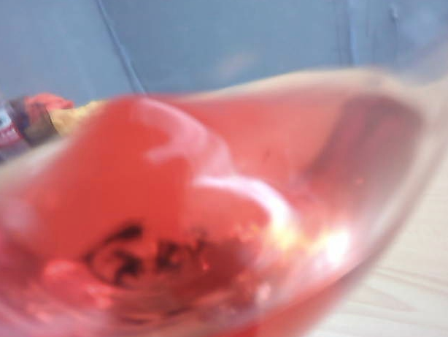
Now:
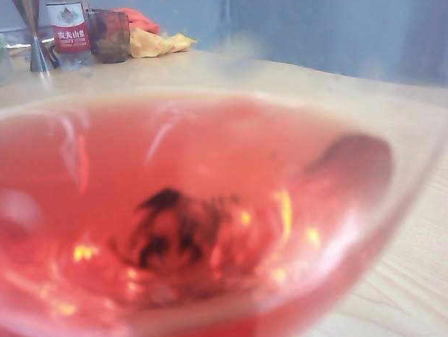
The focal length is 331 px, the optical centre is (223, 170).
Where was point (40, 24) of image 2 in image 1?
out of view
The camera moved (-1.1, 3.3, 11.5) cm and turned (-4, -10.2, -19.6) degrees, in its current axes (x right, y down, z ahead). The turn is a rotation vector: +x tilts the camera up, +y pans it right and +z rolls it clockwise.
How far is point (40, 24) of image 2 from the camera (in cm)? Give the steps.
In image 1: out of view, so can't triangulate
Depth: about 60.0 cm
